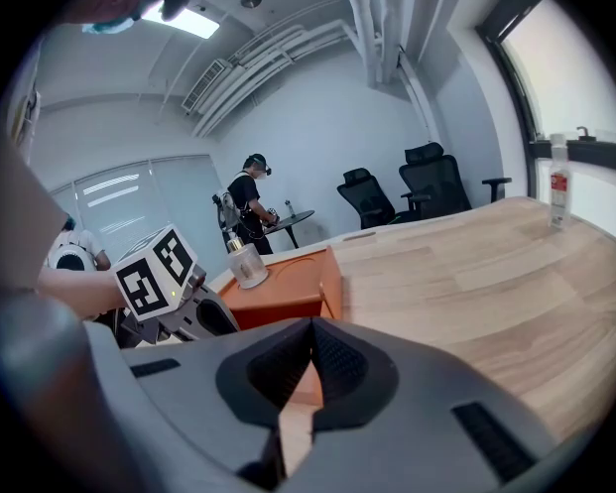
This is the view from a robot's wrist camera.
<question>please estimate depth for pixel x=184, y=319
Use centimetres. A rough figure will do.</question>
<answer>13 cm</answer>
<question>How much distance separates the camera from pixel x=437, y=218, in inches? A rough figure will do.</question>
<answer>15 in</answer>
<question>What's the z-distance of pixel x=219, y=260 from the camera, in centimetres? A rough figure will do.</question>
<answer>217 cm</answer>
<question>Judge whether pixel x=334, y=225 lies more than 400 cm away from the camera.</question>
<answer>nope</answer>
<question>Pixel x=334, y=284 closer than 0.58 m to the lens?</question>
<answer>yep</answer>
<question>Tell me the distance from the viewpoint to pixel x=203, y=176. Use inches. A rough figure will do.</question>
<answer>81 in</answer>
